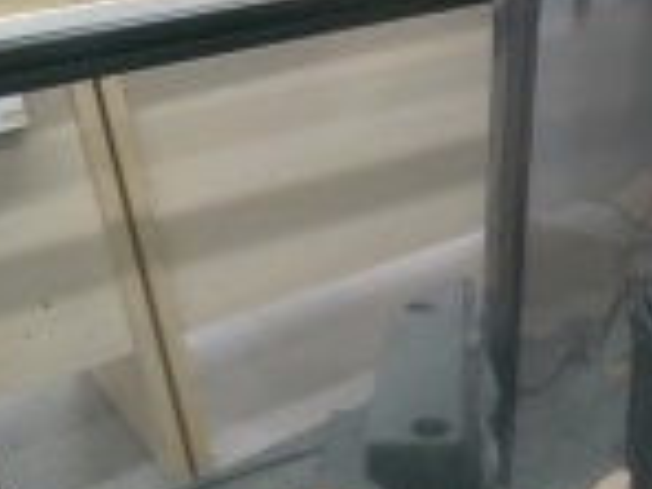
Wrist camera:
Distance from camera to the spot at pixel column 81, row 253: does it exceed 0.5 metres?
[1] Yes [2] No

1

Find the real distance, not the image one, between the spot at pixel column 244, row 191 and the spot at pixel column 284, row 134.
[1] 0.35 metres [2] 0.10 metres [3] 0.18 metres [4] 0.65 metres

2

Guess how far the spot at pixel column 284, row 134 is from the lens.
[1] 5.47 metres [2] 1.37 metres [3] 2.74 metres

2

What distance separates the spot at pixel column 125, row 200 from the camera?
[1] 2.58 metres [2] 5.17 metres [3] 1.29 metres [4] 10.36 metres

3

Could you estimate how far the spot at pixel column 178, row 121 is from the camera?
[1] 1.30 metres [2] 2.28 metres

1

